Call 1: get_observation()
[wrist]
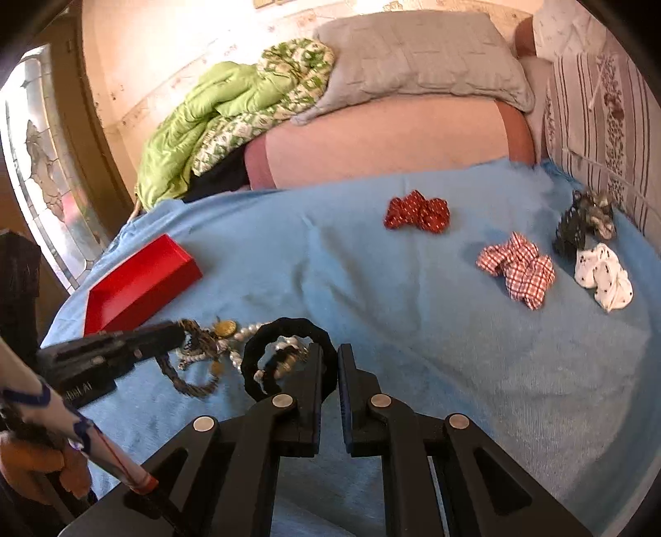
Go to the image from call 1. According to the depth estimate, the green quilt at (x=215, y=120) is 640 mm from the camera.
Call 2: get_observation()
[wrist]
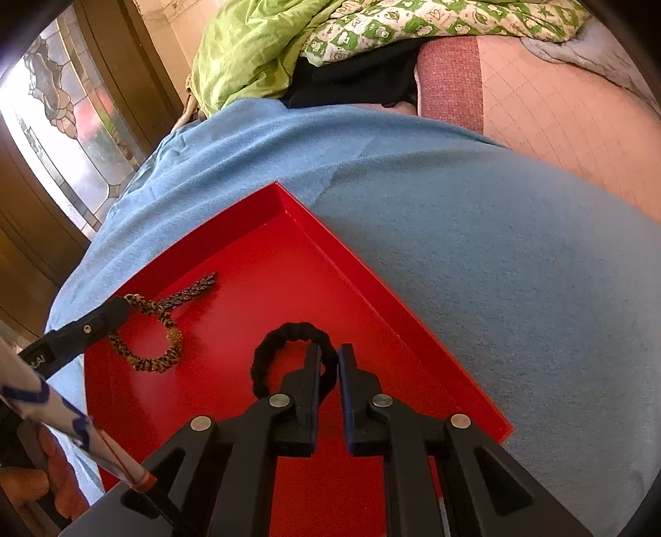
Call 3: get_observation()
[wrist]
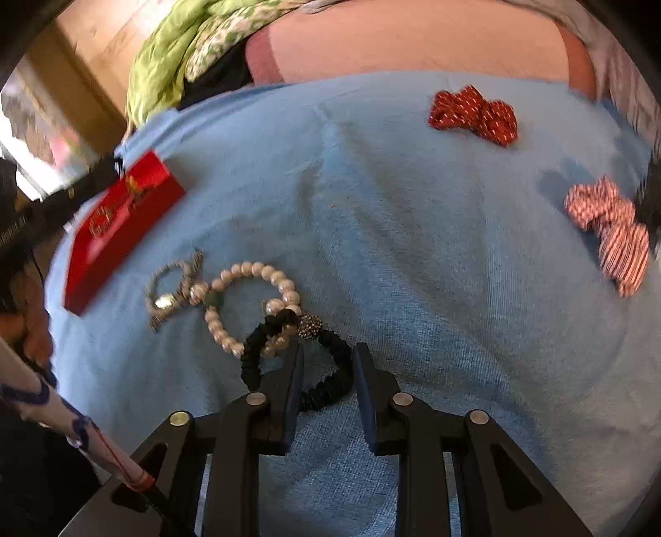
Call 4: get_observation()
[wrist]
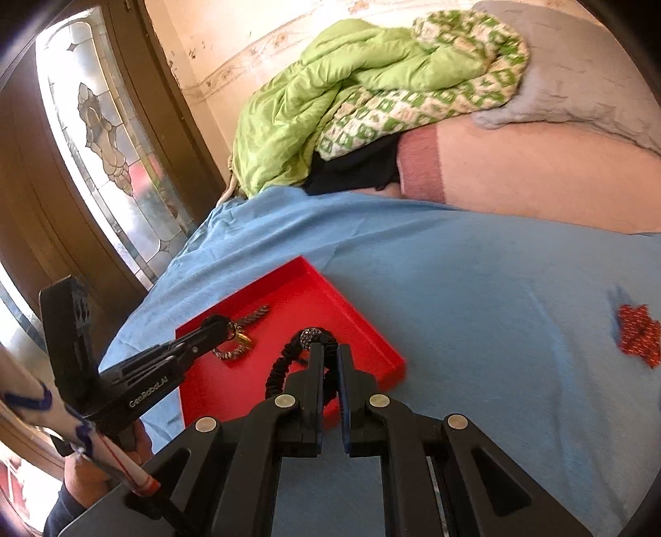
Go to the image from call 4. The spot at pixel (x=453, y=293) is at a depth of 293 mm.
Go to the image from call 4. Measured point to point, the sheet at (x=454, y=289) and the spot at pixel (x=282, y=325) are 233 mm apart.
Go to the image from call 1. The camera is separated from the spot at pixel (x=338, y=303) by 251 mm.
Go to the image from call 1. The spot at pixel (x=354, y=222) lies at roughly 378 mm from the camera.
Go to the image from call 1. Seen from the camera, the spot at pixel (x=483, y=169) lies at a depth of 447 mm.
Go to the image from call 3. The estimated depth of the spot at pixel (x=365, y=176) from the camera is 183 mm.
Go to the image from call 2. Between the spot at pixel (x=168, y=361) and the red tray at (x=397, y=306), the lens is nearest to the red tray at (x=397, y=306).
